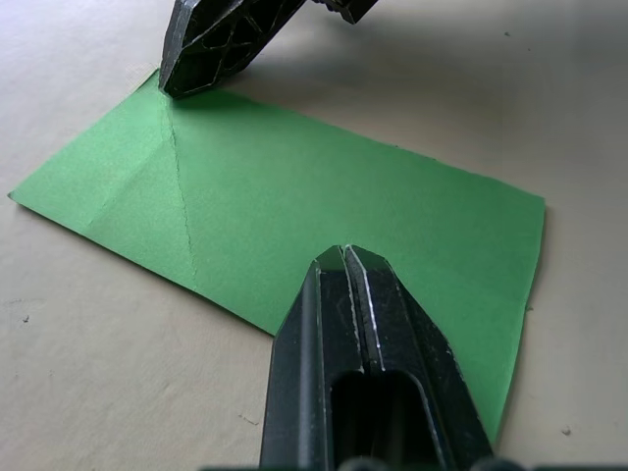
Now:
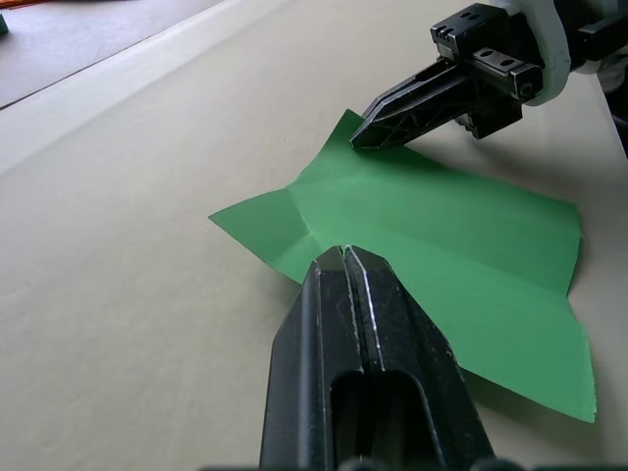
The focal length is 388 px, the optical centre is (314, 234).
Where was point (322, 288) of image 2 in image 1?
on the gripper
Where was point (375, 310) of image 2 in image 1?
on the gripper
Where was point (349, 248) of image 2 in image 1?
on the gripper
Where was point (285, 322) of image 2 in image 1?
on the gripper
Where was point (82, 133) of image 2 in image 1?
out of view
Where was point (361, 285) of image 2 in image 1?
on the gripper
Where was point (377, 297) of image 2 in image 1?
on the gripper
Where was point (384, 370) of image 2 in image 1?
on the gripper
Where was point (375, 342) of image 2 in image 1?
on the gripper
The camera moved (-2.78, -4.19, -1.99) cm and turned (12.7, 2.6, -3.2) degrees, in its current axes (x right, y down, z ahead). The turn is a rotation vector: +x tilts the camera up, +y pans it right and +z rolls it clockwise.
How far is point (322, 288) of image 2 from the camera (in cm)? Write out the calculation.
Match in image 1: it moves with the camera, so can't triangulate
Depth by eye ≈ 7.0 cm
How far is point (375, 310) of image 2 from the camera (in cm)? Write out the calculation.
Match in image 1: it moves with the camera, so can't triangulate
Depth by eye ≈ 6.5 cm
